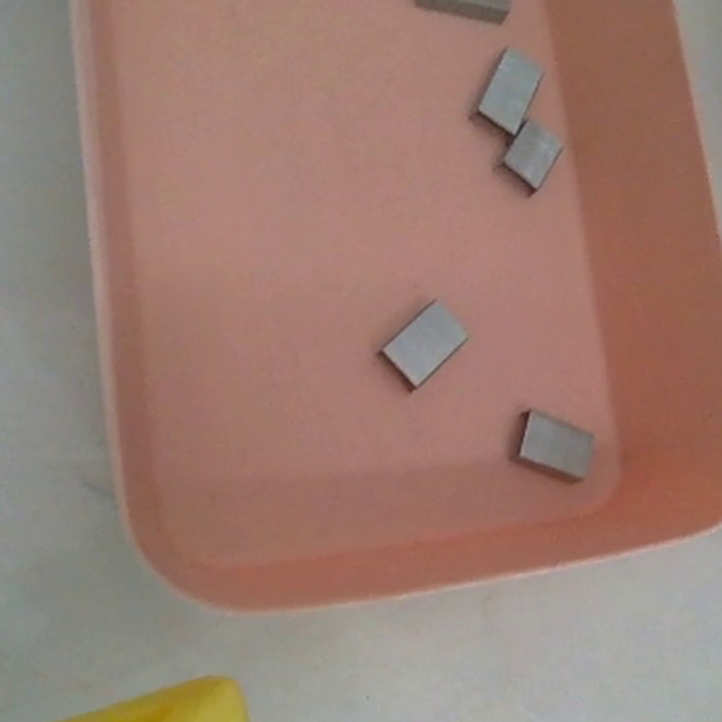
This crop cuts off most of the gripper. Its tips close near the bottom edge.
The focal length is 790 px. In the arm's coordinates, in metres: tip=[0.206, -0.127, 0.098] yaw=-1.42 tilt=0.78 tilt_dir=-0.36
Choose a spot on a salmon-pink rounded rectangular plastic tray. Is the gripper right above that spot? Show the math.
Salmon-pink rounded rectangular plastic tray: pixel (299, 185)
Where the gripper would land: (318, 663)
Gap right in the image ≈ -0.009 m
Gap up in the image ≈ 0.108 m
Image right, in the arm's axes = (cos(yaw), sin(yaw)) = (cos(-1.42), sin(-1.42)) = (0.150, -0.989)
Image up, in the arm's axes = (-sin(yaw), cos(yaw)) = (0.989, 0.150)
Move = gap right × image right + gap up × image up = -0.009 × (0.150, -0.989) + 0.108 × (0.989, 0.150) = (0.105, 0.025) m
Target = tip + move = (0.206, -0.127) + (0.105, 0.025) = (0.311, -0.102) m
Length of the move = √(0.105² + 0.025²) = 0.108 m
Lined up (within 0.02 m)? 0.108 ≥ 0.02, so no
